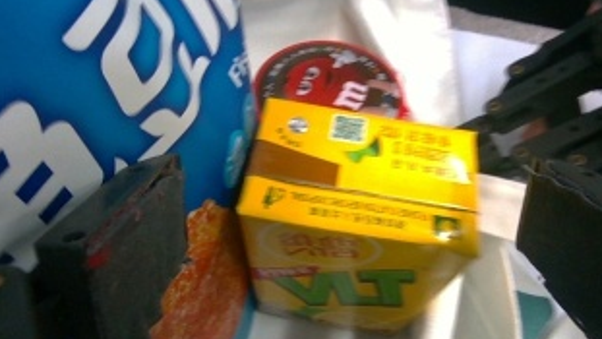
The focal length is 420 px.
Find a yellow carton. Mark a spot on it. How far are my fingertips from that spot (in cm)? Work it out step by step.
Where the fingertips would meet: at (349, 192), depth ≈ 11.4 cm
Yellow carton: at (357, 208), depth ≈ 10.9 cm
Ahead = object depth − fingertip depth = 10.9 − 11.4 = -0.5 cm
Right of the fingertips ≈ 0.2 cm
Down from the fingertips ≈ 0.4 cm
Distance = √(ahead² + right² + down²) = √((-0.5)² + 0.2² + 0.4²) = 0.7 cm
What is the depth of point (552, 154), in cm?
17.7
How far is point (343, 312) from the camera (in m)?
0.17
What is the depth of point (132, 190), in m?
0.06
